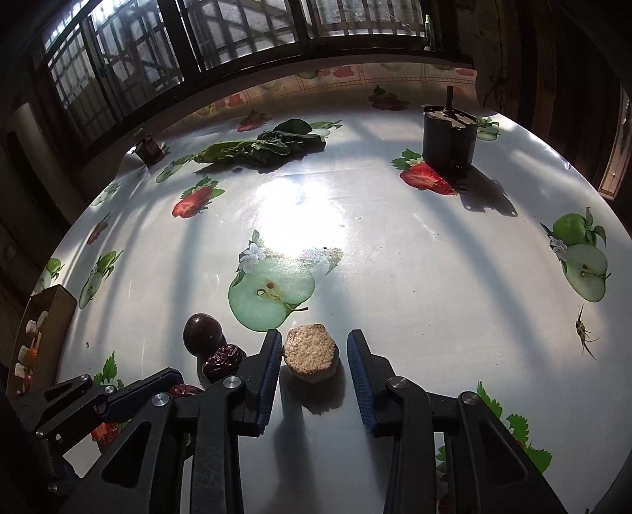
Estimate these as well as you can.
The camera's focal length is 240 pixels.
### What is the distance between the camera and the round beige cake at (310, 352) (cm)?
11.1 cm

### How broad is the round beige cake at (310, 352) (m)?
0.025 m

